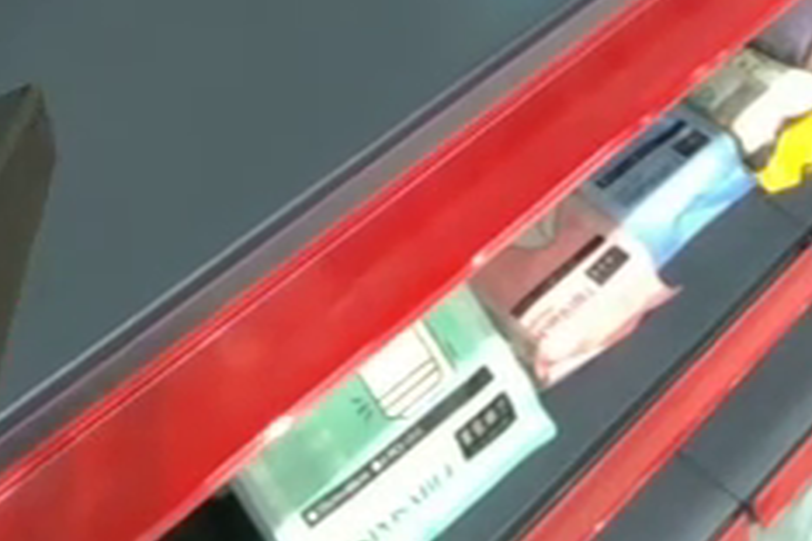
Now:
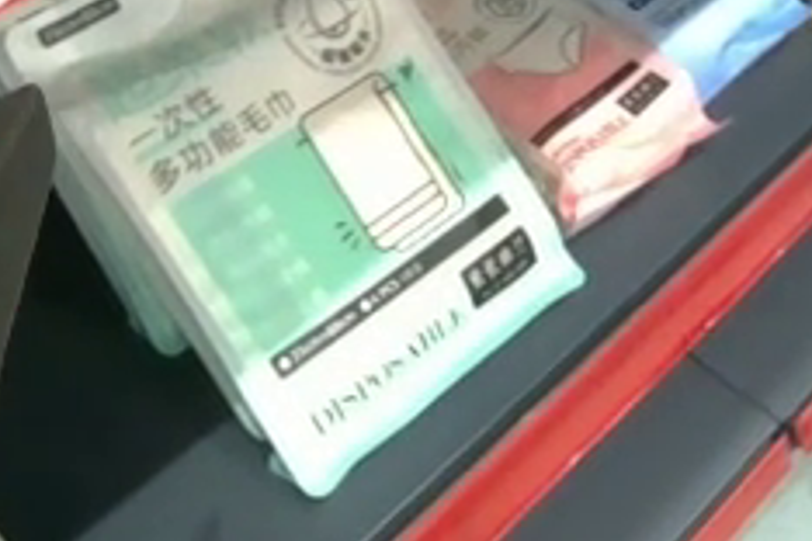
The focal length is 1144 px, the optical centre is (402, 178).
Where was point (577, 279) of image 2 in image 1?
[550, 432]
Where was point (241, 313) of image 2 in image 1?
[276, 477]
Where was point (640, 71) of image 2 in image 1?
[605, 244]
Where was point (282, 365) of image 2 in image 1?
[311, 518]
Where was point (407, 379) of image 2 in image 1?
[410, 524]
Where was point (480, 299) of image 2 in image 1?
[470, 454]
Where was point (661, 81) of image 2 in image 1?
[622, 254]
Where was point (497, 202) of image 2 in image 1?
[484, 372]
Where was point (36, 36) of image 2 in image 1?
hidden
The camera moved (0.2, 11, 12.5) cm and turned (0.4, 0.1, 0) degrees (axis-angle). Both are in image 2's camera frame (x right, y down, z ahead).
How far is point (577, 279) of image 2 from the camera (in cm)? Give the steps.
In image 1: (550, 432)
Lens distortion: small
Without the rotation = (550, 432) rotated by (-0.4, -0.1, 0) degrees = (548, 440)
Shift in y = 440 - 279 = 161 px
Pixels from centre = 440 - 178 = 262 px
Depth = (focal length * move down - pixels from centre * move ahead) / shift = (1144 * 11 - 262 * 12.5) / 161 = (12584 - 3275) / 161 = 9309 / 161 = 57.8 cm
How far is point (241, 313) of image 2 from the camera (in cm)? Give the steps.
In image 1: (276, 477)
Lens distortion: small
Without the rotation = (276, 477) rotated by (-0.4, -0.1, 0) degrees = (274, 486)
Shift in y = 486 - 313 = 173 px
Pixels from centre = 486 - 178 = 308 px
Depth = (focal length * move down - pixels from centre * move ahead) / shift = (1144 * 11 - 308 * 12.5) / 173 = (12584 - 3850) / 173 = 8734 / 173 = 50.5 cm
